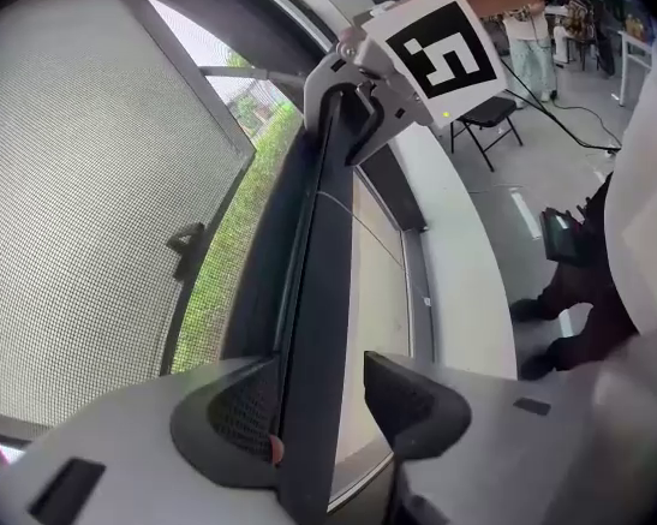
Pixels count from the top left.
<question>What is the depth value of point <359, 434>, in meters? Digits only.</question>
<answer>0.578</answer>
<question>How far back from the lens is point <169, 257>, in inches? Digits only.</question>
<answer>11.5</answer>
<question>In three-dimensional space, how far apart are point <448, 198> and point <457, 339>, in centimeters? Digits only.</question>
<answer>68.8</answer>
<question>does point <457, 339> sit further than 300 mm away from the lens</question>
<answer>Yes</answer>
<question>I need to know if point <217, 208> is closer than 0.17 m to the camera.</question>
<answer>No</answer>
